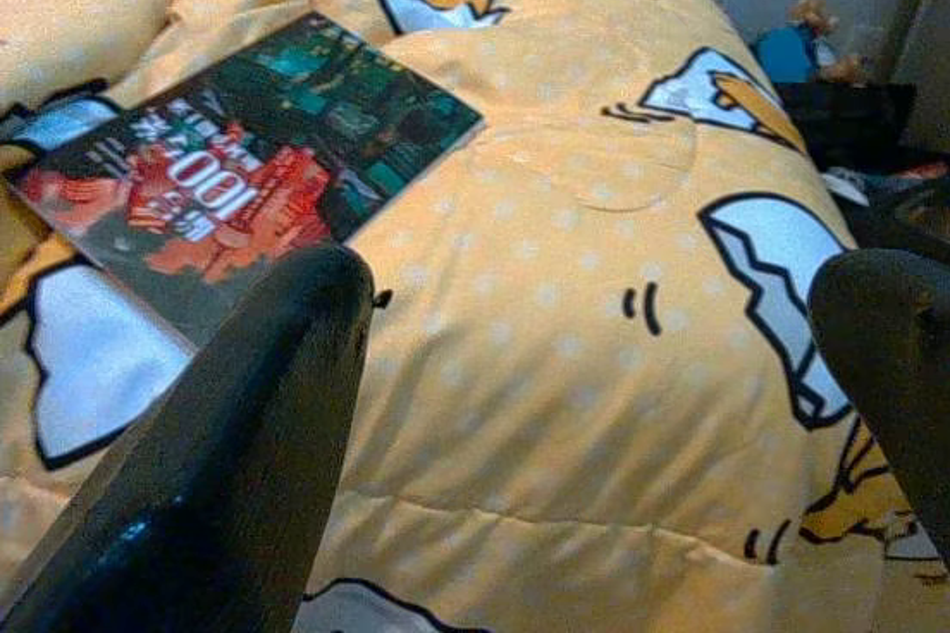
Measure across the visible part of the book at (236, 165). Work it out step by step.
True size ~ 19.5 cm
Edge pixels: (102, 265), (384, 56)
Apparent size = sqrt((384 - 102)**2 + (265 - 56)**2) = 351 px
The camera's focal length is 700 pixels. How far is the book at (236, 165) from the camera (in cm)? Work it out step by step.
Depth = focal length * true size / apparent size = 700 * 19.5 / 351 = 38.9 cm
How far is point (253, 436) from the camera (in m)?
0.061
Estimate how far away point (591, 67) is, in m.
0.484
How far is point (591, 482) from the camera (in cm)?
32.2
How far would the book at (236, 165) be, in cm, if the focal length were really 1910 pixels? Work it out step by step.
Depth = focal length * true size / apparent size = 1910 * 19.5 / 351 = 106.1 cm
